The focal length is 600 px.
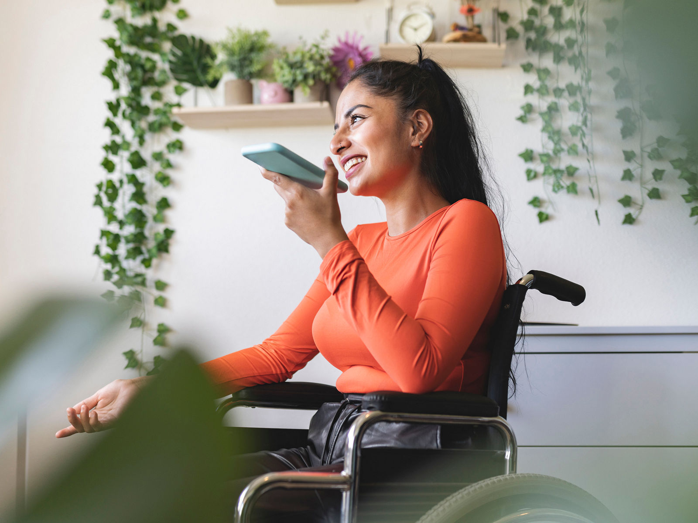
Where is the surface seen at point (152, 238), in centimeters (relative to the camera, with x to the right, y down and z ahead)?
(-81, -10, 247)

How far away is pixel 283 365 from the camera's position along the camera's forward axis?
4.14 feet

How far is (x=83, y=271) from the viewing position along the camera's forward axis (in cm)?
248

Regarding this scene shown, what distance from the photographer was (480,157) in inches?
77.6

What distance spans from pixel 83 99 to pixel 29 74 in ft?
0.83

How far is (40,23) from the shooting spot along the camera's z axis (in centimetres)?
253

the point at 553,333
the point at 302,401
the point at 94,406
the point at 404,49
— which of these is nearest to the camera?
the point at 94,406

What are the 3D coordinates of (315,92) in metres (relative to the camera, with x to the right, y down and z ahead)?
(-0.13, -0.65, 2.28)

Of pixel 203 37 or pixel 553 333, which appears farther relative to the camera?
pixel 203 37

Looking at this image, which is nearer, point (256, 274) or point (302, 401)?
point (302, 401)

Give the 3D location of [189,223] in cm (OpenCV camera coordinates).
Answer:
(-66, -16, 246)

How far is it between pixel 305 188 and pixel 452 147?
0.45 meters

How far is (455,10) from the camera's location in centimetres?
234

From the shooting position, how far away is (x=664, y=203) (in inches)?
88.0

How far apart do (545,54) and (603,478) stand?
1547mm

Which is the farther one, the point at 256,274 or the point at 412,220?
the point at 256,274

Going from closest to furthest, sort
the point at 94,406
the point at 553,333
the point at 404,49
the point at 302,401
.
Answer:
1. the point at 94,406
2. the point at 302,401
3. the point at 553,333
4. the point at 404,49

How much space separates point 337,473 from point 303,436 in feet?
1.56

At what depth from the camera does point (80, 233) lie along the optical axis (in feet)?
8.24

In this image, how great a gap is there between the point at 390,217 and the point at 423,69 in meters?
0.32

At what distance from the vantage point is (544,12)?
90.4 inches

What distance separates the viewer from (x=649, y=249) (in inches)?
87.9

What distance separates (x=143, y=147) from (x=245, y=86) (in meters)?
0.53
